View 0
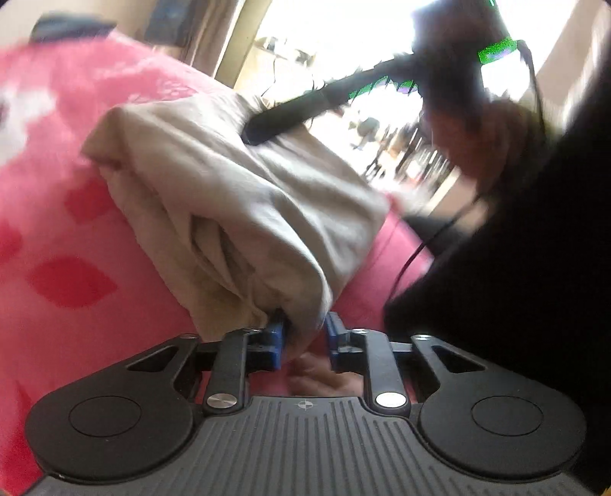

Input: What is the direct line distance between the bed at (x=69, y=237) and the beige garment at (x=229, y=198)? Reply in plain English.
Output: I'd say 0.114 m.
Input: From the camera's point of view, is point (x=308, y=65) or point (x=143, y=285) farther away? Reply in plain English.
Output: Point (x=308, y=65) is further.
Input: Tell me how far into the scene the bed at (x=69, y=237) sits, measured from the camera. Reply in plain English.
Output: 0.135 m from the camera.
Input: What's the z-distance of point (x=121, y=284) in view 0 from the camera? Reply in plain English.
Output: That's 0.138 m.
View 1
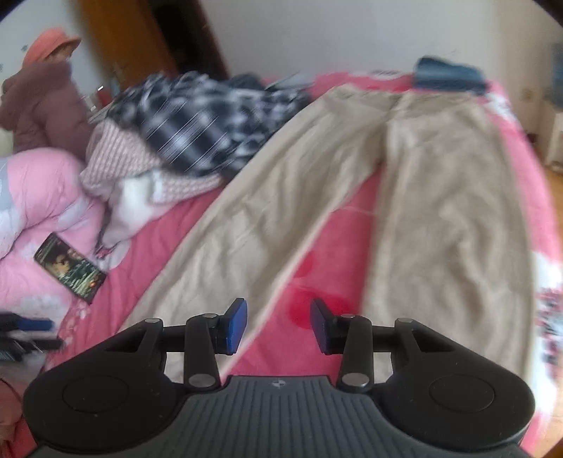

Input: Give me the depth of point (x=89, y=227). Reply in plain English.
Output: Somewhere near 0.466 m.
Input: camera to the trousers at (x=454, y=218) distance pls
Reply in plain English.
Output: The depth is 0.277 m.
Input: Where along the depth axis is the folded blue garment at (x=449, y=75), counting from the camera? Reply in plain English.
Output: Estimated at 0.521 m.
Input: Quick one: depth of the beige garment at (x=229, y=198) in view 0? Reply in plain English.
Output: The beige garment at (x=229, y=198) in view 0 sits about 0.133 m away.
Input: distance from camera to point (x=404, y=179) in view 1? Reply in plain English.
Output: I'd say 0.333 m.
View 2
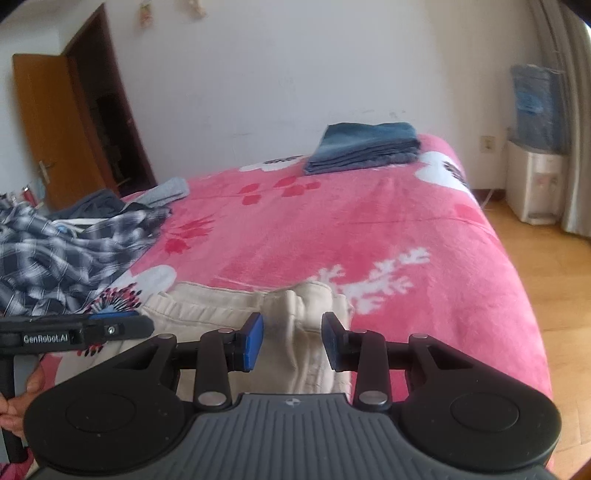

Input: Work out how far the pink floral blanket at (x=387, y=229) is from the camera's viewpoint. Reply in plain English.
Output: That's 0.305 m.
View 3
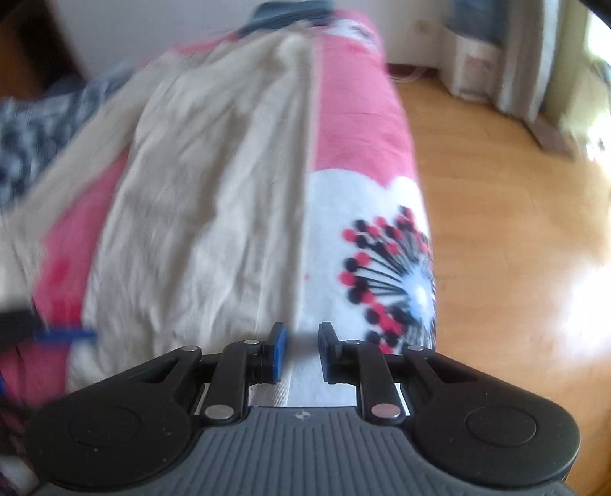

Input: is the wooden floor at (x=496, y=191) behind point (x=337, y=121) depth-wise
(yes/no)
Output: Yes
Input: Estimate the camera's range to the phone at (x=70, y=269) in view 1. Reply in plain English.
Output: Estimated at 0.395 m.
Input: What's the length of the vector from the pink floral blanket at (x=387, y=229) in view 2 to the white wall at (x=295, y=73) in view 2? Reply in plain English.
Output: It comes to 1.269 m.
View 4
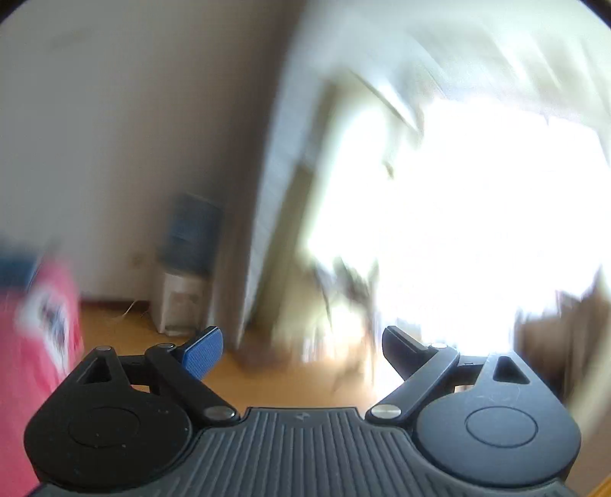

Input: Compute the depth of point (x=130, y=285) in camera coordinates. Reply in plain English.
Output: It's about 0.549 m away.
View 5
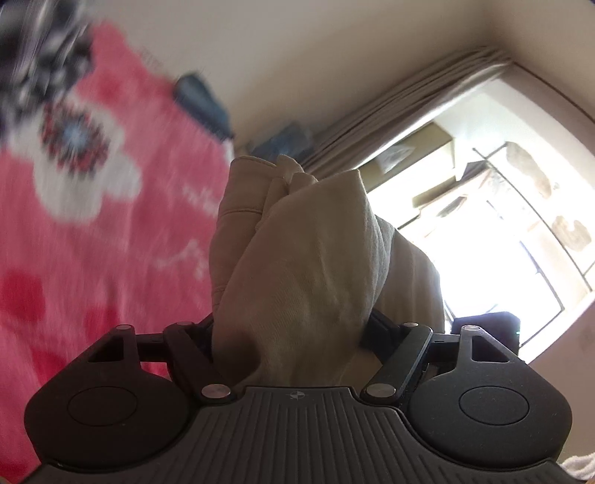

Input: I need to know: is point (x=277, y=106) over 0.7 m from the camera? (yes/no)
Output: Yes
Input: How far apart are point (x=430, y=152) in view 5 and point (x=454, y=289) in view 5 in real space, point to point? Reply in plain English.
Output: Approximately 1.471 m.
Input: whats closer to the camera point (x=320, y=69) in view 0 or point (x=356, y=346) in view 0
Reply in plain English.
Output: I'd say point (x=356, y=346) in view 0.
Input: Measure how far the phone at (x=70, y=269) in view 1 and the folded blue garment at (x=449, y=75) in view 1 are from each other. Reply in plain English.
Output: That's roughly 1.055 m.
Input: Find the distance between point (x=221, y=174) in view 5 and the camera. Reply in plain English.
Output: Point (x=221, y=174) in view 5 sits about 0.639 m away.
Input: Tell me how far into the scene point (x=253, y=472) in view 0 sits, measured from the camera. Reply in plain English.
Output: Roughly 0.040 m from the viewpoint.
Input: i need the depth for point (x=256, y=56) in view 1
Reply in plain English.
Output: About 1.674 m from the camera.
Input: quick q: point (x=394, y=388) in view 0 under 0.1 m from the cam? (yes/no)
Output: Yes
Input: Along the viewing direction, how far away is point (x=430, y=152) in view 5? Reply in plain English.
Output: About 1.724 m from the camera.
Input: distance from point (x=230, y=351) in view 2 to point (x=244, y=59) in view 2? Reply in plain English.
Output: Around 1.583 m, point to point.
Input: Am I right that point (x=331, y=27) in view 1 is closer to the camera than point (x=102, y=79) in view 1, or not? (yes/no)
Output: Yes
